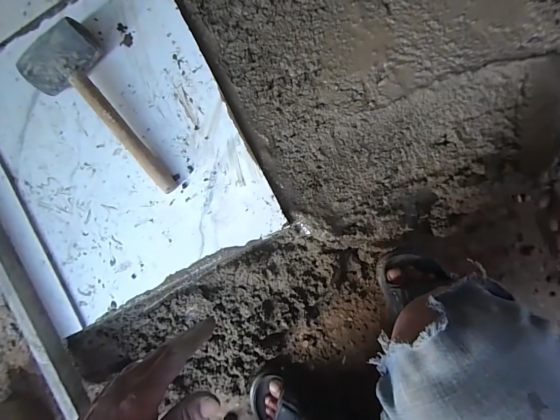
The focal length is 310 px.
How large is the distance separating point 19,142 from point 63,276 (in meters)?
0.251

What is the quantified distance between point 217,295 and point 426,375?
1.424 ft

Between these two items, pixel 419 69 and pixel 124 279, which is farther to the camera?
pixel 124 279

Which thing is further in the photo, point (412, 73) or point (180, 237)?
point (180, 237)

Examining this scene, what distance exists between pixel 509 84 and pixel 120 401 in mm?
589

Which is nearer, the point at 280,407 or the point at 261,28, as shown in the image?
the point at 261,28

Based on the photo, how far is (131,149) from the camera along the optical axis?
48.8cm

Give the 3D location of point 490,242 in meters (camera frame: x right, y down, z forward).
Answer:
(0.344, 0.053, 0.525)

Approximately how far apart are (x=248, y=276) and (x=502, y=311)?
1.360ft

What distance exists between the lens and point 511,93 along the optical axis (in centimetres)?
45.1

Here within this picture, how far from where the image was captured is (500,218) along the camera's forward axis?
0.513 metres

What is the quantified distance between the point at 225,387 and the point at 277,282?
0.213 meters

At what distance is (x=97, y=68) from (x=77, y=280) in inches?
14.56

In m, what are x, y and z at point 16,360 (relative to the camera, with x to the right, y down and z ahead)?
(-0.549, 0.312, 0.651)

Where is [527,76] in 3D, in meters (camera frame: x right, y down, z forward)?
(0.348, -0.189, 0.444)

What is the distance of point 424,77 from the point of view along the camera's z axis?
46.2cm

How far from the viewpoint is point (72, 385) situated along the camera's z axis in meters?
0.563

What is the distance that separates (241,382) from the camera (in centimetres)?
56.6

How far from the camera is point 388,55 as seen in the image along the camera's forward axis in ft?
1.529

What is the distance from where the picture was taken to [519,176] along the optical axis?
450 millimetres

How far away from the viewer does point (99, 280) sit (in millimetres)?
550
